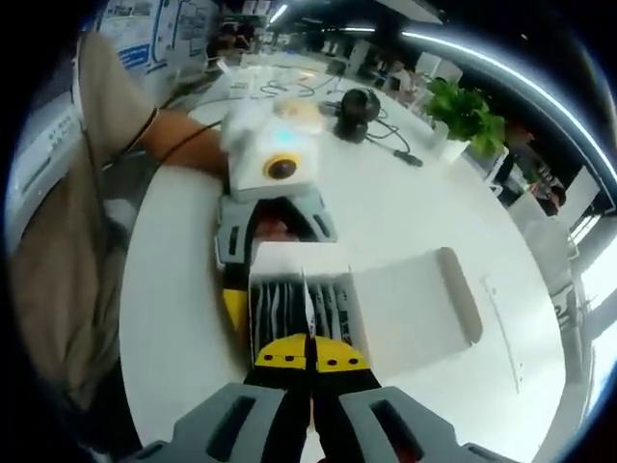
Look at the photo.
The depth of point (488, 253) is 14 inches.
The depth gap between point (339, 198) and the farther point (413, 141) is 13 inches.
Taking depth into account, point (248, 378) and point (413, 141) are 32 inches apart.
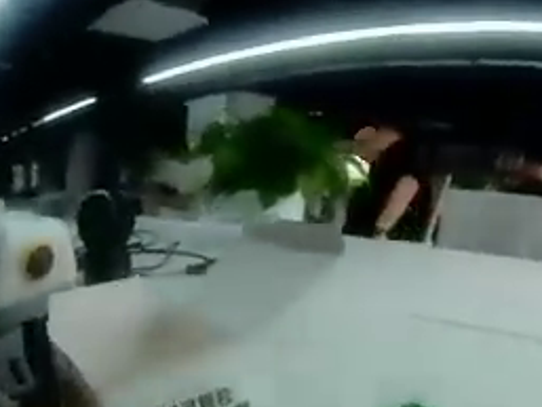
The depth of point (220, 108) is 208 inches.
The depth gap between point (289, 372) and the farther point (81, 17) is 134 inches.
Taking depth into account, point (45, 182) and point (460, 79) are 190 inches apart.
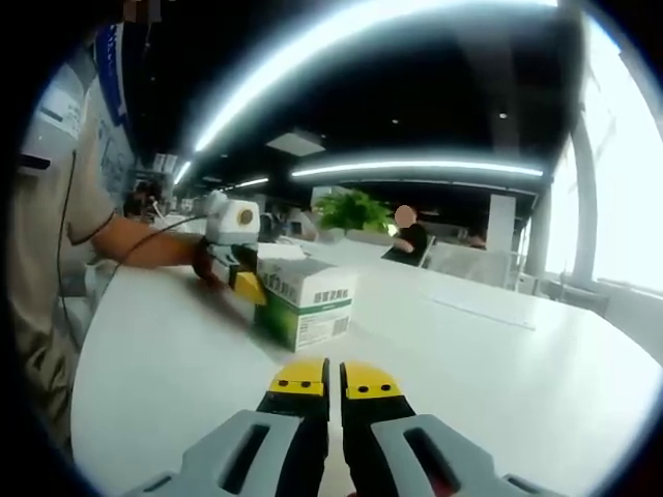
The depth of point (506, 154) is 100 inches.
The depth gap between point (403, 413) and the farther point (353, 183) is 195 inches.
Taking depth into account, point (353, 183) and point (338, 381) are 205 inches apart.
